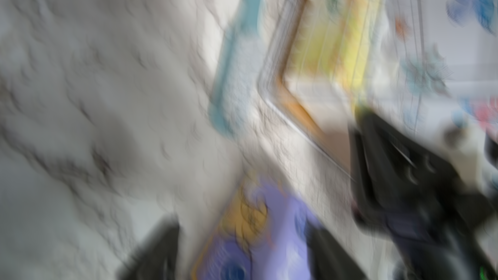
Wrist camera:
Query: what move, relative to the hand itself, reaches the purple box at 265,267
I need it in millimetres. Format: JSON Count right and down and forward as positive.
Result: {"right_mm": 12, "down_mm": 37, "forward_mm": 7}
